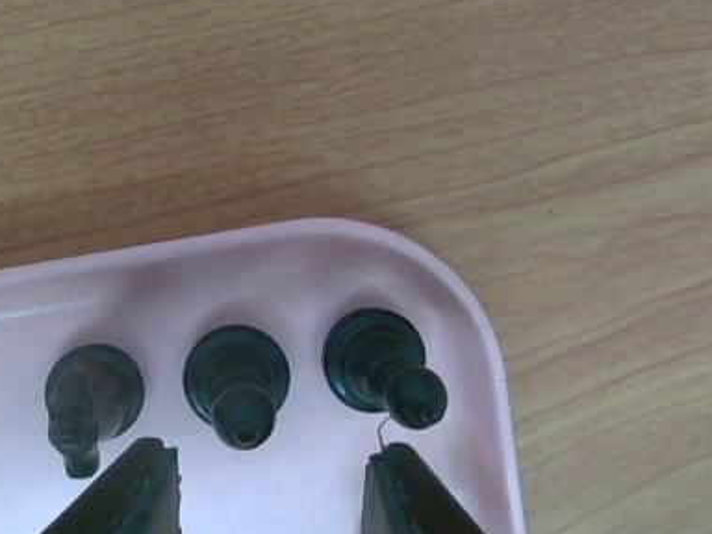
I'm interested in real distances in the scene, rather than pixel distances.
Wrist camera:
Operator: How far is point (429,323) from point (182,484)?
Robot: About 5.6 centimeters
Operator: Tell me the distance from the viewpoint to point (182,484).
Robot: About 13.8 centimeters
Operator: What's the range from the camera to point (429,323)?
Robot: About 14.1 centimeters
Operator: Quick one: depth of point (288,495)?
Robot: About 14.2 centimeters
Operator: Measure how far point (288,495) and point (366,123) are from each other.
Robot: About 7.4 centimeters
